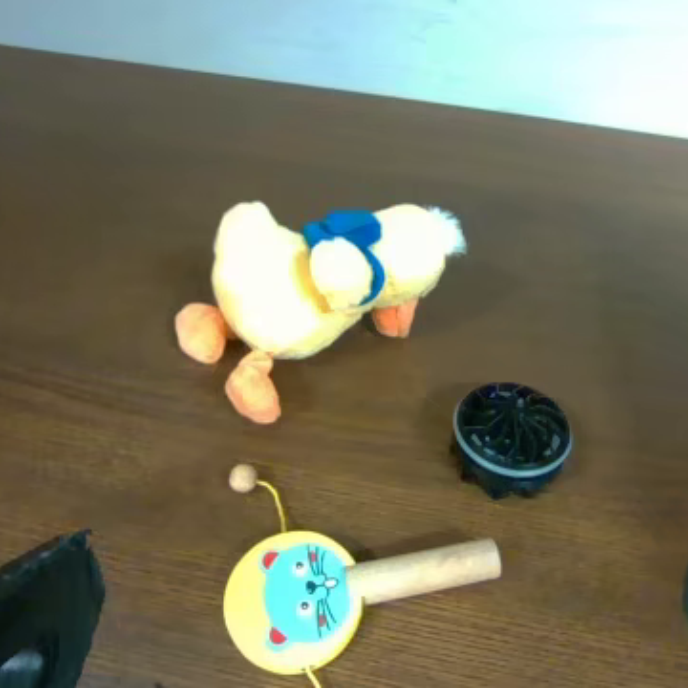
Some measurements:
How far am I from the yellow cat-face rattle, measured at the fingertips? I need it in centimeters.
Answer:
14.1 centimeters away.
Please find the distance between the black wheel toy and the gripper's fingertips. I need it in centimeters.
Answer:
Looks like 17.9 centimeters.
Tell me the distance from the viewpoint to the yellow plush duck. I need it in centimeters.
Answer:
28.0 centimeters from the camera.
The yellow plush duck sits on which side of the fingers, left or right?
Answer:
Left!
